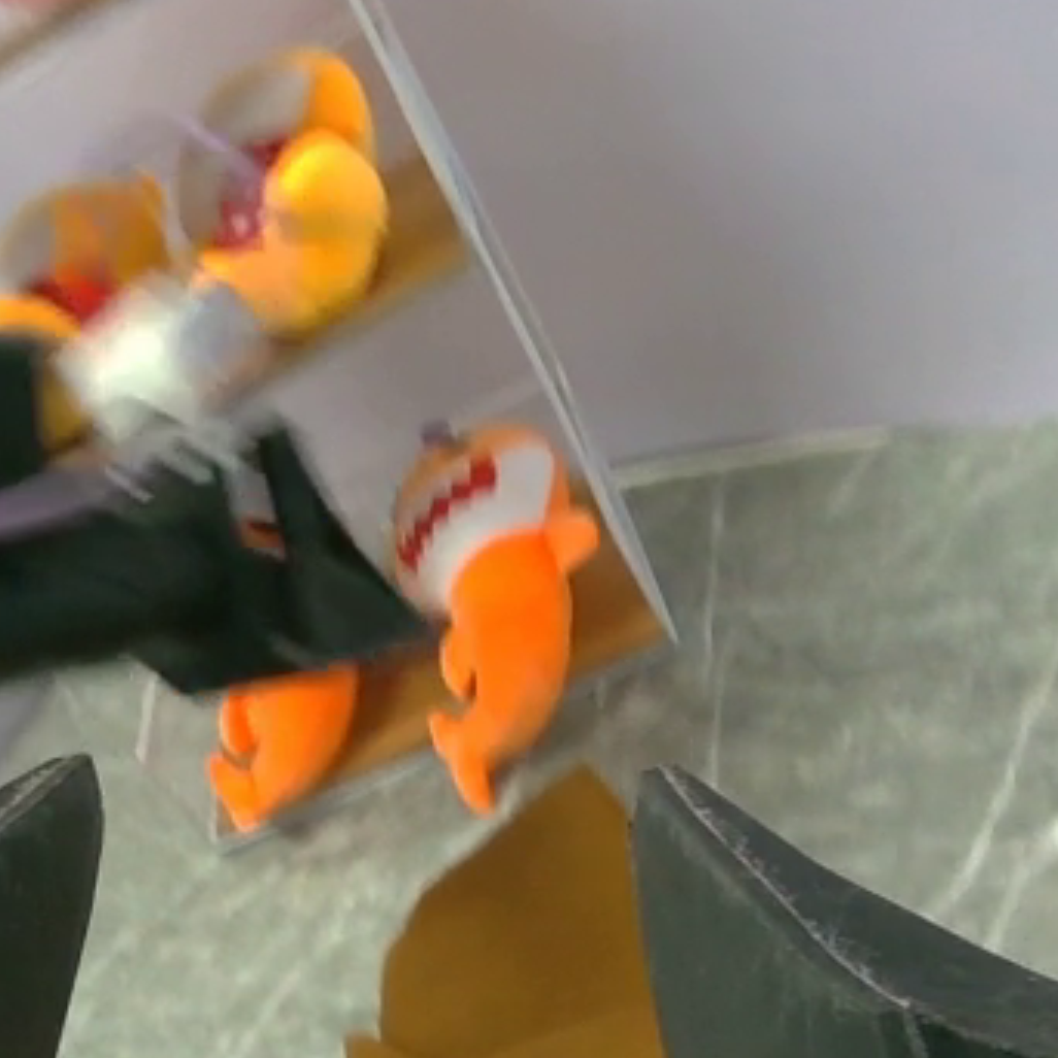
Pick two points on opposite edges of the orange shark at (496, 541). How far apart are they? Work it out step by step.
Actual size: about 18.0 cm
Endpoints: (479, 430), (529, 748)
Size in the image = sqrt((529 - 479)^2 + (748 - 430)^2) = 322 px
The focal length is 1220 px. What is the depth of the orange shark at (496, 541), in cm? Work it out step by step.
Distance = focal length * actual size / size in the image = 1220 * 18.0 / 322 = 68.2 cm
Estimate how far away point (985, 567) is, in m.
0.596
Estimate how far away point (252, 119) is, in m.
0.563
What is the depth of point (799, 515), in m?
0.691
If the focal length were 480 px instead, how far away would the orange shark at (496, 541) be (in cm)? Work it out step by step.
Distance = focal length * actual size / size in the image = 480 * 18.0 / 322 = 26.8 cm
